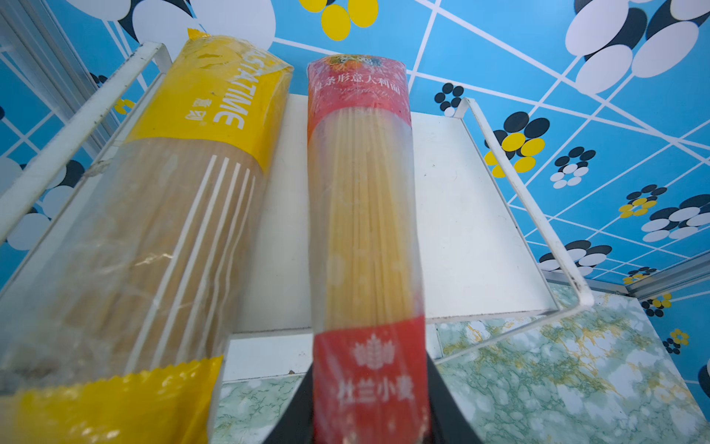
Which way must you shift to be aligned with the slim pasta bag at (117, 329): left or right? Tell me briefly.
Left.
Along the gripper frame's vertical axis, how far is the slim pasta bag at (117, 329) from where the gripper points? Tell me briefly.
Just 0.9 inches up.
